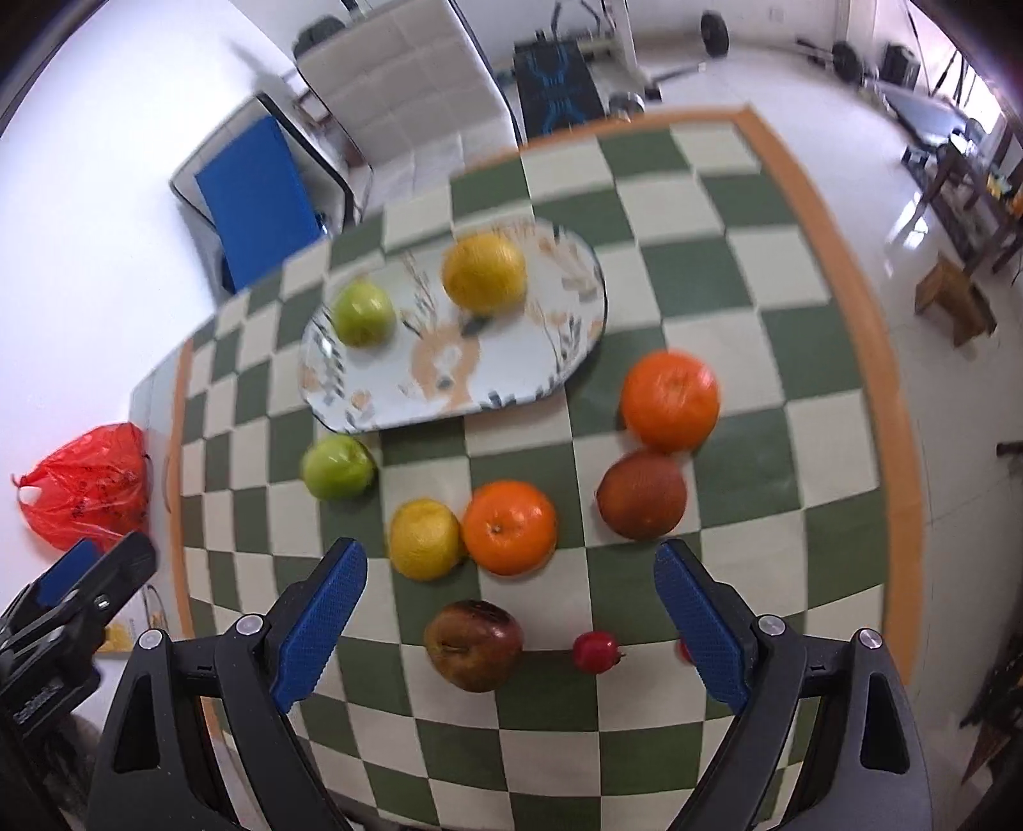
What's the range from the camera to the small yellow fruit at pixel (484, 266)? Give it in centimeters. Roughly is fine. 25 cm from the camera.
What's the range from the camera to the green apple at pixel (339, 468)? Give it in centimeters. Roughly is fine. 28 cm from the camera.
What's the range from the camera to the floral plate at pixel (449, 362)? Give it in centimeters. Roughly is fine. 31 cm from the camera.
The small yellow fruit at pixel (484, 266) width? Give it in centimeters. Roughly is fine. Just about 6 cm.
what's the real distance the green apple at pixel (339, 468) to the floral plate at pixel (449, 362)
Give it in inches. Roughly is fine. I'd say 5 in.
